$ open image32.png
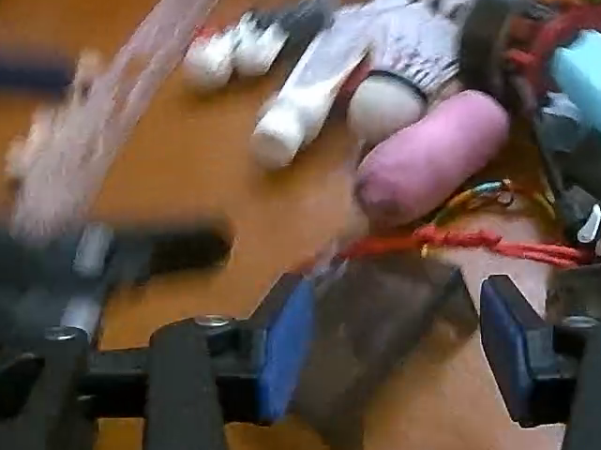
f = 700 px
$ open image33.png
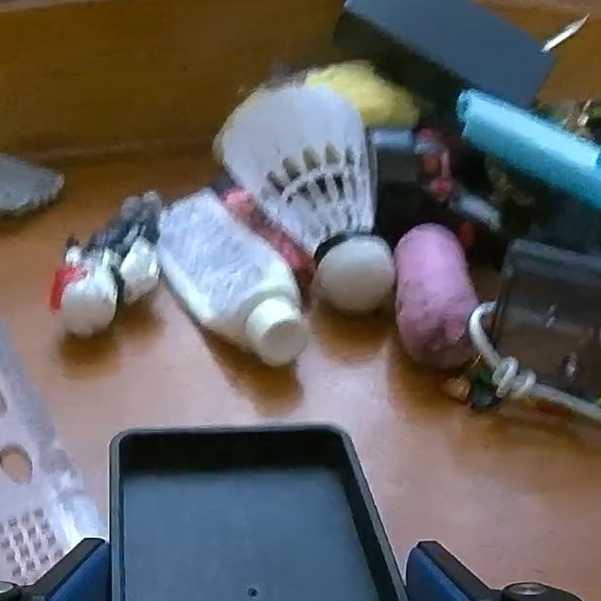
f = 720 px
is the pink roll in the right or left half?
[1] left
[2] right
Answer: [2]
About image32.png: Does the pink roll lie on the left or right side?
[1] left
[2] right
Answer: [2]
